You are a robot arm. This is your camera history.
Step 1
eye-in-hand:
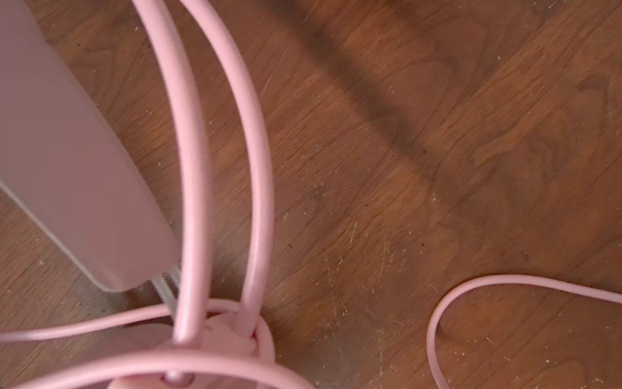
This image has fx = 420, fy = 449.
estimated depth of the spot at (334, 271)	21.9 centimeters
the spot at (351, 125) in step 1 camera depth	22.1 centimeters
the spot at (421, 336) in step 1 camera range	20.9 centimeters
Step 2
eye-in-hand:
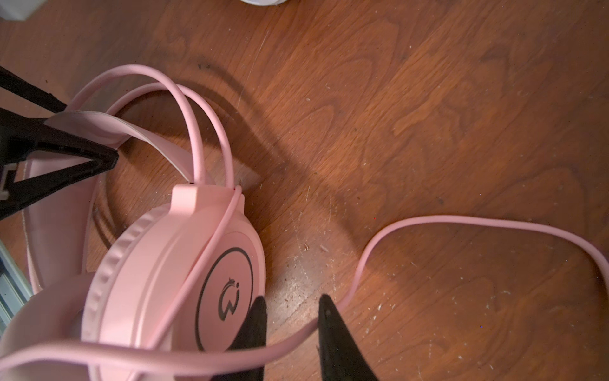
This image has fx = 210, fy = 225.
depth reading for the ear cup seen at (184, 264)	9.2 centimeters
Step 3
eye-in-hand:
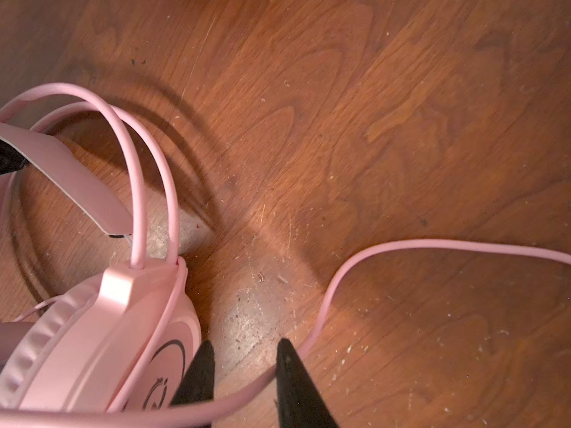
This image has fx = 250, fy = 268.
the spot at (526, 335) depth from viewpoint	14.9 centimeters
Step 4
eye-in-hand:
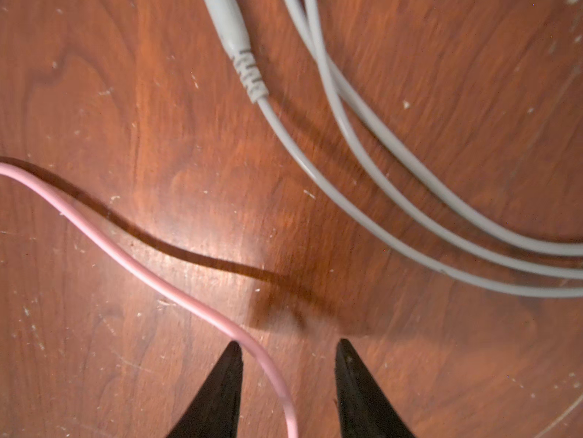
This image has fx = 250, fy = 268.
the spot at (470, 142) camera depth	7.9 centimeters
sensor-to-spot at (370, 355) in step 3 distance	15.6 centimeters
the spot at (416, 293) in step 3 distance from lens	15.3 centimeters
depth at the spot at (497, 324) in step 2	13.4 centimeters
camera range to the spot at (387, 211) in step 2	14.7 centimeters
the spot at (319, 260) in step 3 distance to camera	15.6 centimeters
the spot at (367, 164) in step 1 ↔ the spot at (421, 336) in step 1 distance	8.7 centimeters
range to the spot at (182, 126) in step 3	15.8 centimeters
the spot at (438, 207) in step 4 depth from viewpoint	8.6 centimeters
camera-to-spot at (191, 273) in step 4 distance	10.2 centimeters
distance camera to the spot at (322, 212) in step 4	9.0 centimeters
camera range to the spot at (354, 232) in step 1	21.8 centimeters
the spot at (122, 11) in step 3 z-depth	15.7 centimeters
